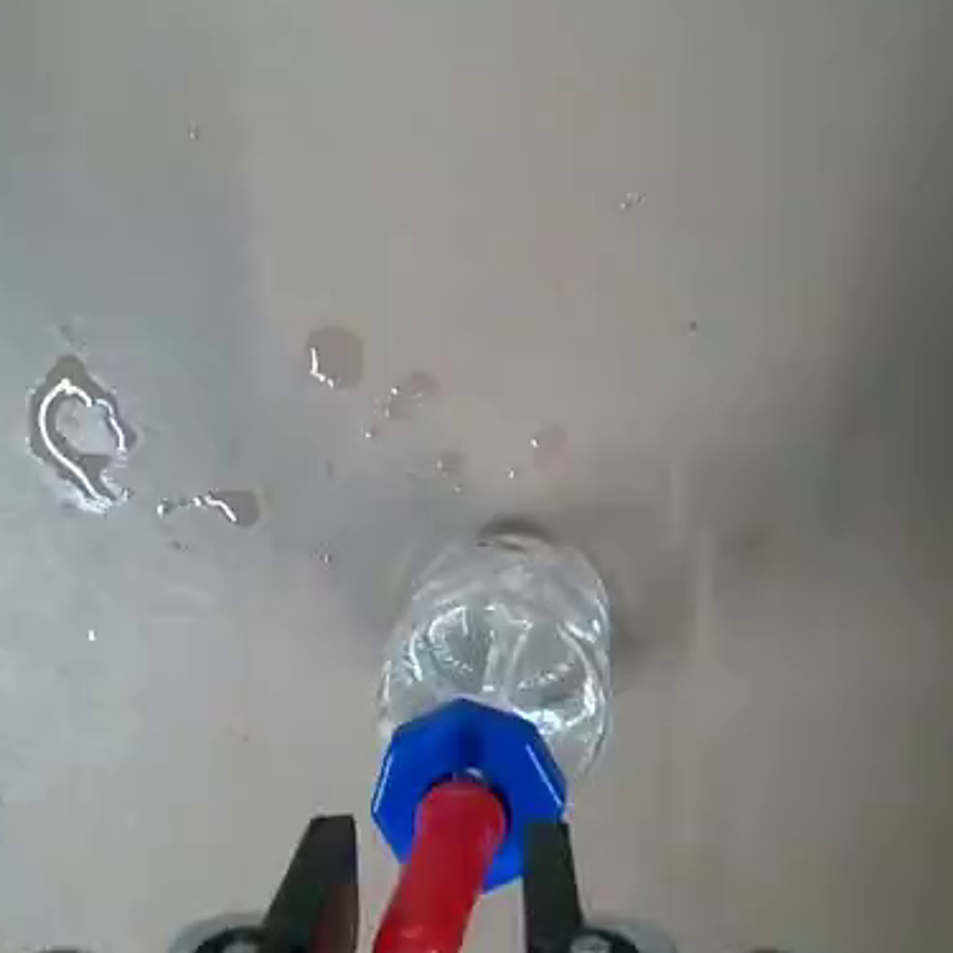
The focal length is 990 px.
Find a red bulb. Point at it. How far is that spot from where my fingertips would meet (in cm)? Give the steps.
Where the fingertips would meet: at (442, 867), depth ≈ 15.6 cm
Red bulb: at (456, 822), depth ≈ 16.6 cm
Ahead = object depth − fingertip depth = 16.6 − 15.6 = 1.0 cm
Right of the fingertips ≈ 0.2 cm
Down from the fingertips ≈ -0.4 cm
Total distance = √(ahead² + right² + down²) = √(1.0² + 0.2² + (-0.4)²) = 1.1 cm
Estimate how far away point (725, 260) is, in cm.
25.4
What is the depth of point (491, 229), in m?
0.259
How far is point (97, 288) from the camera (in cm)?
27.4
